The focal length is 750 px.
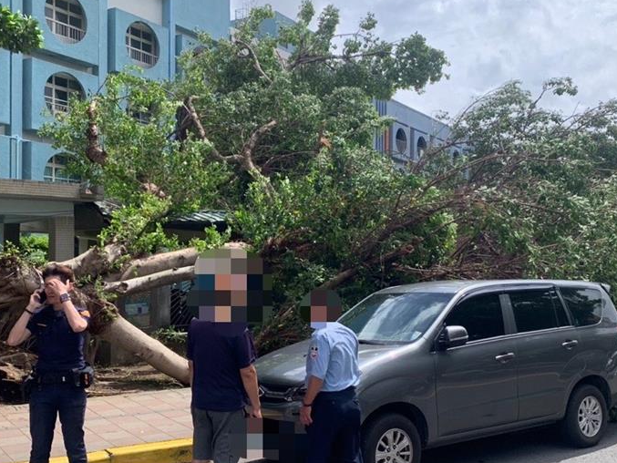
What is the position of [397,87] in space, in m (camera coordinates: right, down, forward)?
(2.35, -3.79, 19.94)

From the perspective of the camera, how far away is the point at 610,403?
25.4 feet

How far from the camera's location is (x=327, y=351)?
5048 millimetres

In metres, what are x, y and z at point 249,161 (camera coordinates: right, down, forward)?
(-1.11, -1.30, 14.16)

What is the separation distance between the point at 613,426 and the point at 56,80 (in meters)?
31.2

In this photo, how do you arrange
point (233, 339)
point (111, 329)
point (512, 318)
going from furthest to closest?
point (111, 329) > point (512, 318) > point (233, 339)

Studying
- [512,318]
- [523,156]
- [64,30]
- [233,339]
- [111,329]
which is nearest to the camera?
[233,339]

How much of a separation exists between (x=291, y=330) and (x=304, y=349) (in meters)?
4.13

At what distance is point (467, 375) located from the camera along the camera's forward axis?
6458mm

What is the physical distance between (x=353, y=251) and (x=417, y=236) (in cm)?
99

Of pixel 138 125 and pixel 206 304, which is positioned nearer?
pixel 206 304

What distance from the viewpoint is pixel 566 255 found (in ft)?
32.0

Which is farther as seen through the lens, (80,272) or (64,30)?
(64,30)

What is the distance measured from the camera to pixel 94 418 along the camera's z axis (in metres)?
8.06

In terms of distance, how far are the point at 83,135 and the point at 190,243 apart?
111 inches

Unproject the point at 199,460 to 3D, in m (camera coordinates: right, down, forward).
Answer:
(-0.72, 1.51, 4.91)

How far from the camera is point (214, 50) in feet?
57.6

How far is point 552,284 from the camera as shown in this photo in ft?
25.2

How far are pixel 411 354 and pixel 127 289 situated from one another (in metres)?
4.94

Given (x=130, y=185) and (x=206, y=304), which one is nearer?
(x=206, y=304)

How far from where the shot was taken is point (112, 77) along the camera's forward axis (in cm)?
1332

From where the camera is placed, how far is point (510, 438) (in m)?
7.85

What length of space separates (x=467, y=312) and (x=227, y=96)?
1023 cm
